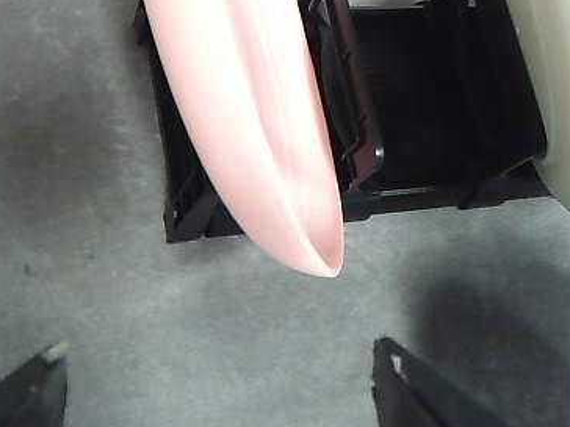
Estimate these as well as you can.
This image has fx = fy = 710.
1. Does the direction the gripper faces take it within 1 inch of the pink plate seen at 226,36?
Nope.
2. How far must I translate sideways so my jaws align with the rack seen at 414,116? Report lengths in inches.
4.1 inches right to line up with the rack seen at 414,116.
3. How far off is the rack seen at 414,116 from whoever took this picture? Report lengths in inches.
15.3 inches.
4. how far is the pink plate seen at 226,36 in front of gripper along the direction its pointing
Report lengths in inches.
Something like 2.9 inches.
